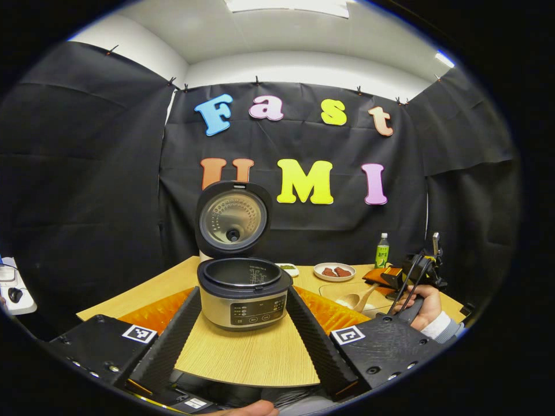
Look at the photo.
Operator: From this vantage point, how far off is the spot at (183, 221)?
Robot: 91.8 cm
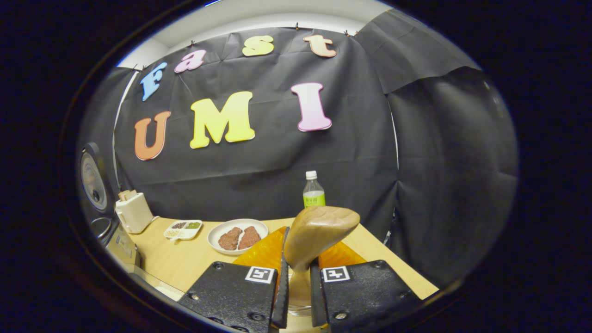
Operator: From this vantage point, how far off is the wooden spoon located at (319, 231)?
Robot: 6.9 cm
